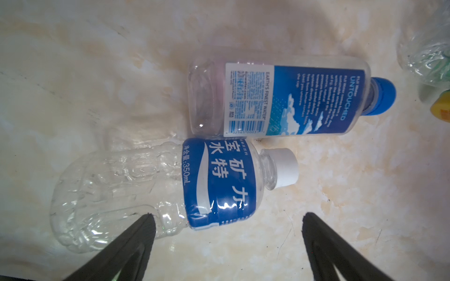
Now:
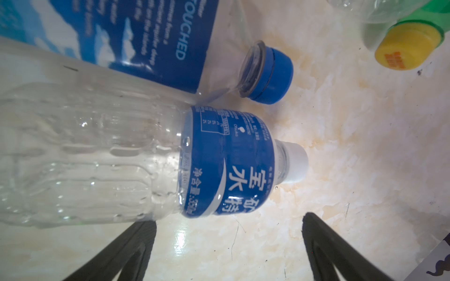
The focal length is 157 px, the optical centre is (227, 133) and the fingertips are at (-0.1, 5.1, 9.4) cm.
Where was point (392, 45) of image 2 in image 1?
[447, 104]
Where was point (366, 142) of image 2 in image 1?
[405, 176]
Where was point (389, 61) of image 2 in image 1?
[443, 115]
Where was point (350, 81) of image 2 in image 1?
[403, 124]
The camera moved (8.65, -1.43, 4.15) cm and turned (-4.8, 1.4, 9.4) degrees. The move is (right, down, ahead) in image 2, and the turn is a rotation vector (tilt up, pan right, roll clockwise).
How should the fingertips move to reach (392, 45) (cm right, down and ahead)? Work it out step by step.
Same point in image 1: (447, 104)
Lens distortion: small
With the camera's turn undone = (447, 104) rotated by (4.8, -1.4, -9.4) degrees = (433, 56)
Shift in x = 433 - 392 = 41 px
Pixels from centre = 433 - 227 = 206 px
Depth = (focal length · move right - pixels from centre · move ahead) / shift = (157 · 8.65 - 206 · 4.15) / 41 = (1358.05 - 854.9) / 41 = 503.15 / 41 = 12.3 cm
Right of the camera ≈ 13.0 cm
Down from the camera ≈ -6.5 cm
Offset = (right, down, depth) - fingertips = (13.0, -6.5, 12.3) - (-0.1, 5.1, 9.4) = (13.1, -11.6, 2.9) cm
Would the fingertips close on that exact spot? no
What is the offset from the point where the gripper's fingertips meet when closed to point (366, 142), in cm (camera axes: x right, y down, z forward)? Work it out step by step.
Same point in image 1: (405, 176)
Lens distortion: small
With the camera's turn undone = (405, 176) rotated by (4.8, -1.4, -9.4) degrees = (398, 133)
Shift in x = 398 - 366 = 32 px
Pixels from centre = 398 - 227 = 171 px
Depth = (focal length · move right - pixels from centre · move ahead) / shift = (157 · 8.65 - 171 · 4.15) / 32 = (1358.05 - 709.65) / 32 = 648.4 / 32 = 20.3 cm
Right of the camera = (x - centre x) · depth / focal length = (366 - 227) · 20.3 / 157 = 18.0 cm
Down from the camera = (y - centre y) · depth / focal length = (142 - 133) · 20.3 / 157 = 1.2 cm
Offset = (right, down, depth) - fingertips = (18.0, 1.2, 20.3) - (-0.1, 5.1, 9.4) = (18.1, -3.9, 10.9) cm
Would the fingertips close on that exact spot? no
